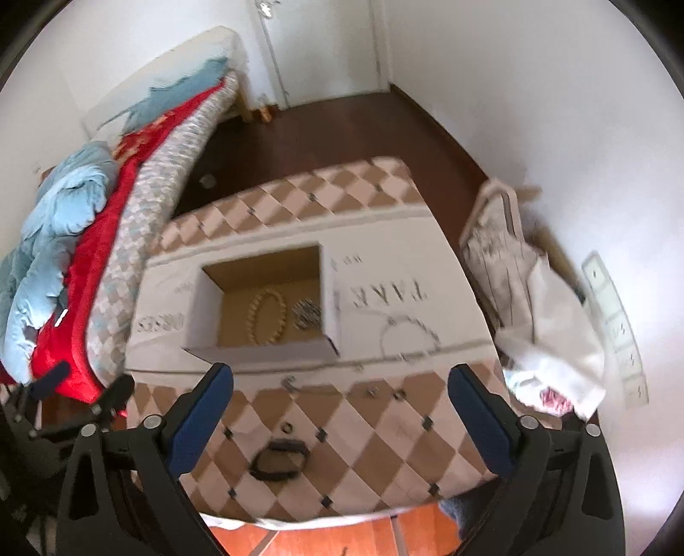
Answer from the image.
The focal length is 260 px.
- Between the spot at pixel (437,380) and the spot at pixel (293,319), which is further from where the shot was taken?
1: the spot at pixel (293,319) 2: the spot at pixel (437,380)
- 1
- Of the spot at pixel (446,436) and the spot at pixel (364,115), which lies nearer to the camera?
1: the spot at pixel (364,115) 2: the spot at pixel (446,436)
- 2
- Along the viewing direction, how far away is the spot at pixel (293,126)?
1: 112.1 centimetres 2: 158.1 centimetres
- 2
